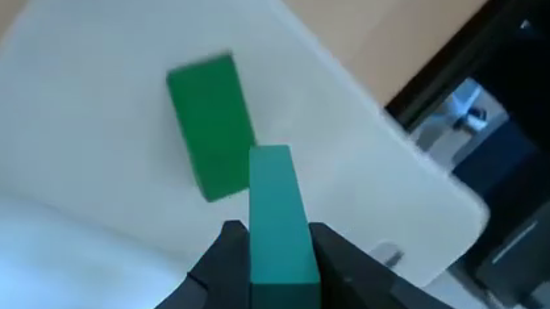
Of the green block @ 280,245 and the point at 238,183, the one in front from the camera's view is the green block @ 280,245.
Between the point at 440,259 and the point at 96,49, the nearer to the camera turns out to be the point at 96,49.
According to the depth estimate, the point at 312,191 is 23.7 cm from the camera.
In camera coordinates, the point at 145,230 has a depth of 21.1 cm.
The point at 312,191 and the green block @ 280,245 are 14.8 cm apart.
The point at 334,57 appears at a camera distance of 21.3 cm.
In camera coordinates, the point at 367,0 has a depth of 20.3 cm.
